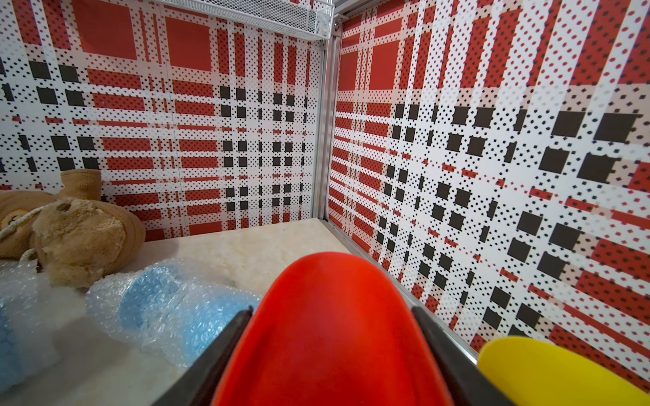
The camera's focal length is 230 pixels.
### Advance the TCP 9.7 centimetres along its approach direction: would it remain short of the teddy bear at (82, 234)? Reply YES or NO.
YES

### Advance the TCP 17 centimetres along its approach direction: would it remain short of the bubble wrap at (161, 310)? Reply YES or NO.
NO

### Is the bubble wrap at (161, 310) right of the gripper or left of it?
Easy: left.

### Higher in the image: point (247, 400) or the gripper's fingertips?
In the image, the gripper's fingertips appear higher than point (247, 400).

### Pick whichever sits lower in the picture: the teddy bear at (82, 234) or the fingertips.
In the picture, the fingertips appear lower than the teddy bear at (82, 234).

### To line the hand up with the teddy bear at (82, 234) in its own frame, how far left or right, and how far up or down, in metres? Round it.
In the gripper frame, pointing the fingers straight at the teddy bear at (82, 234) calls for a shift of 0.34 metres to the left and 0.09 metres down.

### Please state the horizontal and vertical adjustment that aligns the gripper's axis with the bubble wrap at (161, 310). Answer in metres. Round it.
In the gripper's own frame, pointing the fingers straight at the bubble wrap at (161, 310) calls for a shift of 0.17 metres to the left and 0.11 metres down.

